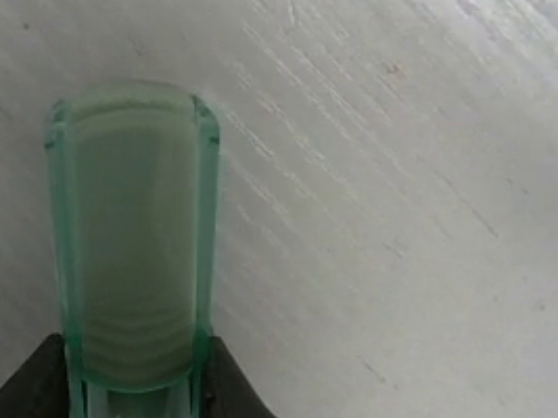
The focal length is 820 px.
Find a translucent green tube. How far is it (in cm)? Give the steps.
Location: (132, 149)
Edge pixels: (61, 309), (210, 309)
Size in pixels = 210 - 61 = 149 px
Actual size ~ 2.5 cm
Distance from the camera = focal length * actual size / size in pixels = 820 * 2.5 / 149 = 13.8 cm
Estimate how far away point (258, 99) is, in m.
0.13
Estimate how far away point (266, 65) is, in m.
0.13
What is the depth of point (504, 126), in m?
0.13
